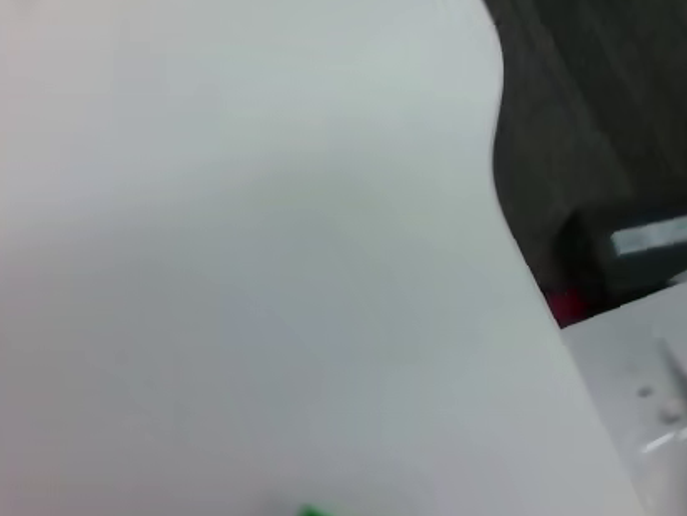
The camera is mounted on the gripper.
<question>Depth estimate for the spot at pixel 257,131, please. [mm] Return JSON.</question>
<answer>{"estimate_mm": 290}</answer>
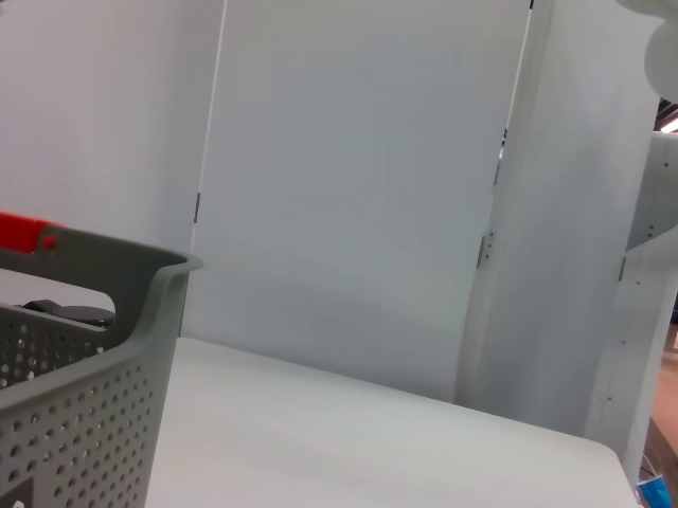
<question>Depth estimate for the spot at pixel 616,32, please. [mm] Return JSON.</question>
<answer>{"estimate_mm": 897}</answer>
